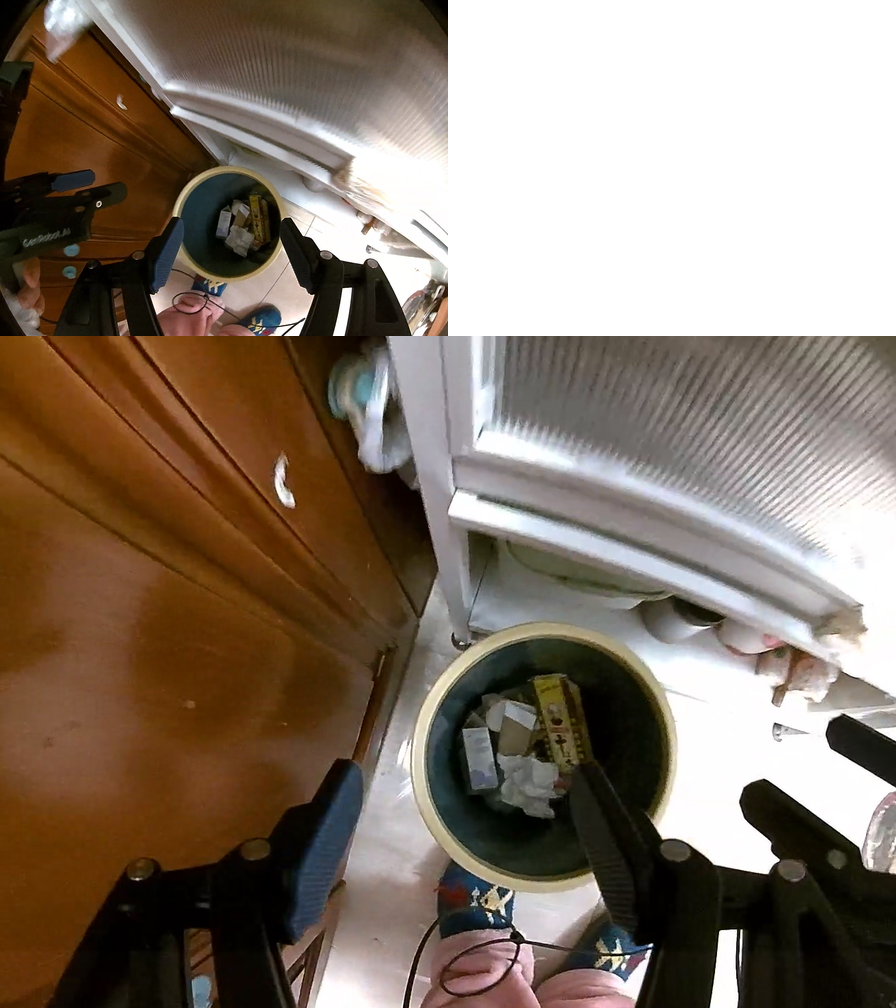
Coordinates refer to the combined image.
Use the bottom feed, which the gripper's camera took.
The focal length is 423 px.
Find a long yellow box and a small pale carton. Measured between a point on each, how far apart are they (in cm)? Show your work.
Long yellow box: pixel (560, 720), depth ≈ 46.6 cm
Small pale carton: pixel (480, 761), depth ≈ 48.5 cm
Offset in the image plane ≈ 10.3 cm
Depth offset = 48.5 - 46.6 = 1.9 cm
Total distance = sqrt(offset in the image plane^2 + depth offset^2) = sqrt(10.3^2 + 1.9^2) = 10.5 cm
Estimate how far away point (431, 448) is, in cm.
16.8
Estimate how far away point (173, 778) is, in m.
0.147
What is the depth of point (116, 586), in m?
0.093
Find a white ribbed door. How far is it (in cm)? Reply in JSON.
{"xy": [719, 430], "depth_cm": 11.5}
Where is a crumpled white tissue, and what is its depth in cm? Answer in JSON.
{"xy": [531, 785], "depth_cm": 49.0}
